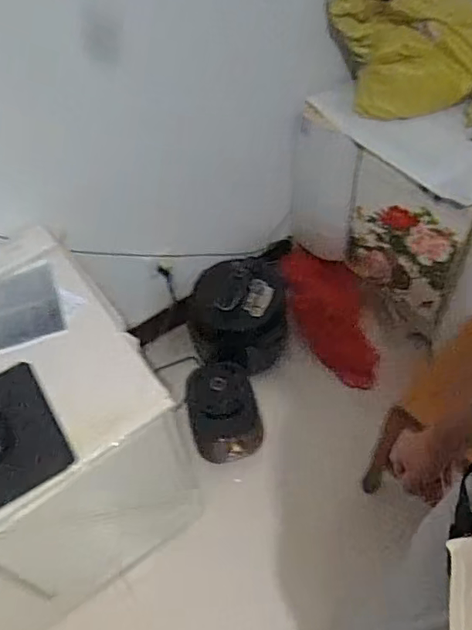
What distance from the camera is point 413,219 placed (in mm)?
1335

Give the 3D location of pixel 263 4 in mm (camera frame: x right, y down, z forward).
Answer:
(54, -618, 1078)

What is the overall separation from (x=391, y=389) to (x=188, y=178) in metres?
0.855

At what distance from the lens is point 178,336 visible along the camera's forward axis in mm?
1656

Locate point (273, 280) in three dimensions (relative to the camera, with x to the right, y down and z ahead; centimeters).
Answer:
(11.3, -10.1, 163.3)

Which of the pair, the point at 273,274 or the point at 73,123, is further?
the point at 273,274

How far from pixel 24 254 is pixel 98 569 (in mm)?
739

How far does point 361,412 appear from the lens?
5.425ft

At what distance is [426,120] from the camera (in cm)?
138.3

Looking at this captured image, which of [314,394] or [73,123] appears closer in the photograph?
[73,123]

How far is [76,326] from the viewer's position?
1.064m

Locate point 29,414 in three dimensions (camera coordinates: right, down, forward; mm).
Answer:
(-359, 173, 960)

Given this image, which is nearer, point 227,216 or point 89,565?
point 89,565

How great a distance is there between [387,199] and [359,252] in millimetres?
250

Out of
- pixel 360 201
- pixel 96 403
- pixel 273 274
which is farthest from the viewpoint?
pixel 273 274

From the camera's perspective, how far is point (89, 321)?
1.067 meters

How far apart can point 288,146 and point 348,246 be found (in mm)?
335

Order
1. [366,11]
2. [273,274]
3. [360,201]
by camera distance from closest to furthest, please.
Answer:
[366,11]
[360,201]
[273,274]

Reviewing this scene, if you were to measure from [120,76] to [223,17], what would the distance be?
10.36 inches

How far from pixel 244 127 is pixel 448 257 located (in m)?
0.613

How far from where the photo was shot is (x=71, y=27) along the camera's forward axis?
3.266 feet

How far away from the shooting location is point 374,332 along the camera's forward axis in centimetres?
166.1

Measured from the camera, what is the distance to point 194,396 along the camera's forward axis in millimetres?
1459
